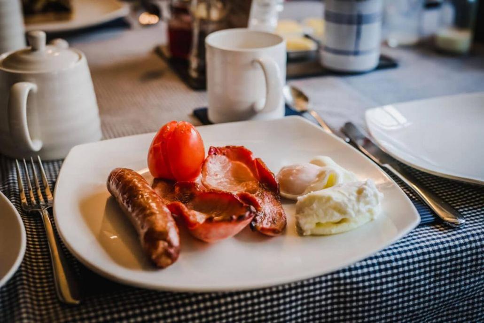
Is the silver fork in front of the table knife, as seen from the camera?
(A) Yes
(B) No

A

Checking: how far is the table knife at pixel (402, 175) from the white ceramic mug at pixel (245, 75)?
(A) 145.2 centimeters
(B) 74.9 centimeters
(C) 38.7 centimeters
(D) 20.0 centimeters

D

how far is the silver fork at pixel (55, 250) from the surface at (135, 211) in real life
(A) 3.4 centimeters
(B) 7.4 centimeters

B

